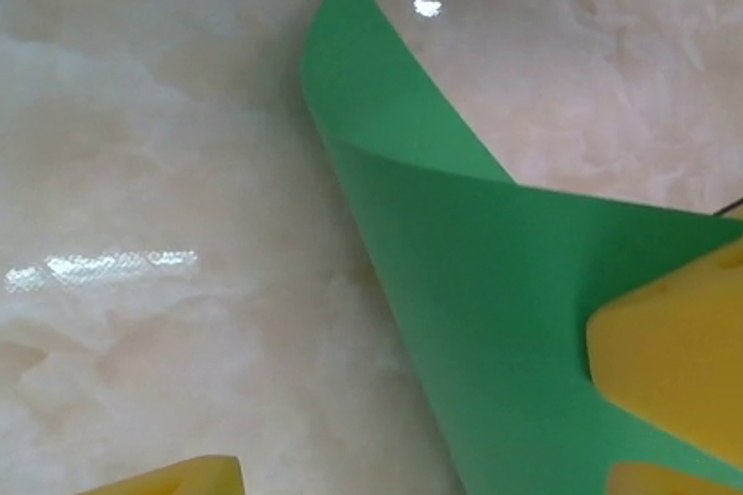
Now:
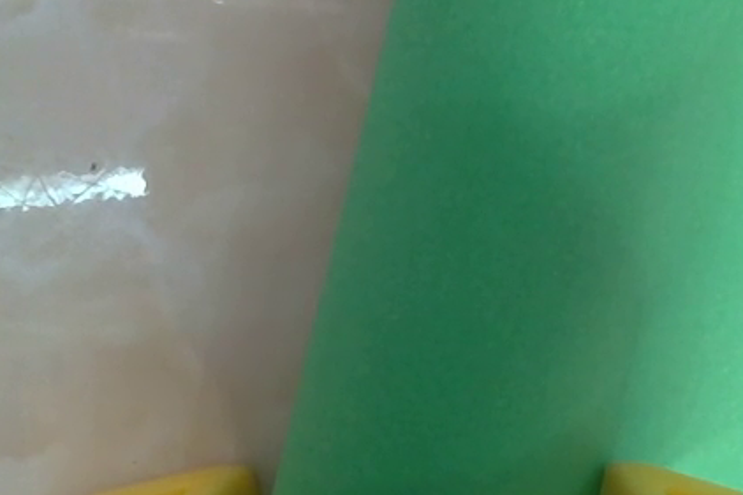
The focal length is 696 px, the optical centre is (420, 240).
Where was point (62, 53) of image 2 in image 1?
out of view
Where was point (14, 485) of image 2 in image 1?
[257, 122]
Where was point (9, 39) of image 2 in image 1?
out of view
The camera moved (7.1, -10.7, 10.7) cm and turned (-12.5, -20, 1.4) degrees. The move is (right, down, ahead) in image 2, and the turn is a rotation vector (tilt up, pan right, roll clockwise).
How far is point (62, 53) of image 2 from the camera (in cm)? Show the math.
Same point in image 1: out of view, so can't triangulate
Depth by eye ~ 7.7 cm
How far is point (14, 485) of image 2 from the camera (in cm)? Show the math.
Same point in image 1: (257, 122)
Lens distortion: small
Corrected for the turn = (257, 122) rotated by (12.5, 20, -1.4) degrees = (497, -39)
Disparity in y = -39 - 485 = -524 px
Pixels from centre = -39 - 240 = -279 px
Depth = (focal length * move down - pixels from centre * move ahead) / disparity = (696 * (-10.7) - (-279) * 10.7) / (-524) = (-7447.2 - (-2985.3)) / (-524) = -4461.9 / (-524) = 8.5 cm
